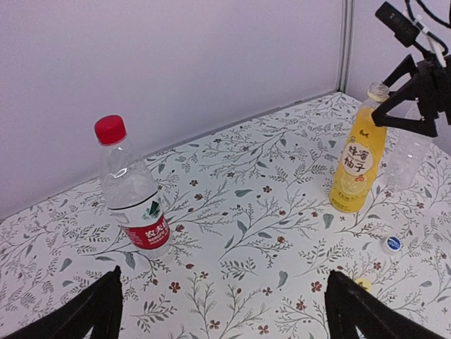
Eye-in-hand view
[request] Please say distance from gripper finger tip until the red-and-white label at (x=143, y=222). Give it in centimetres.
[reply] About 21.7 cm.
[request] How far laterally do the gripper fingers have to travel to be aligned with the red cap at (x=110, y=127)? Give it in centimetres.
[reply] Just about 11.1 cm to the left.
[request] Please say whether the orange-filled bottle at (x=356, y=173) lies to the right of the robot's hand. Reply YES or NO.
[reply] YES
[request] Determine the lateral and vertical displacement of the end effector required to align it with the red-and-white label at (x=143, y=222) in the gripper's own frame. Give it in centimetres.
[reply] To line the gripper up with the red-and-white label at (x=143, y=222) in its own frame, it should move 10.1 cm to the left and 9.9 cm down.
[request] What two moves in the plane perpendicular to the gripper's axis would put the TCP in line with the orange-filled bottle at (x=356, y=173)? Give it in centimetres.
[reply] Move 19.6 cm to the right and 5.9 cm down.
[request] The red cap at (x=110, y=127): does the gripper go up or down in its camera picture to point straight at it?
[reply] I'd say up.
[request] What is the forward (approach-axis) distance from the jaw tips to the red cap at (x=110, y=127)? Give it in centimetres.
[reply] Something like 14.9 cm.
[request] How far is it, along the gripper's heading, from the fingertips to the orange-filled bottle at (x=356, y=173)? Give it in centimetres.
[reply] I'd say 22.2 cm.
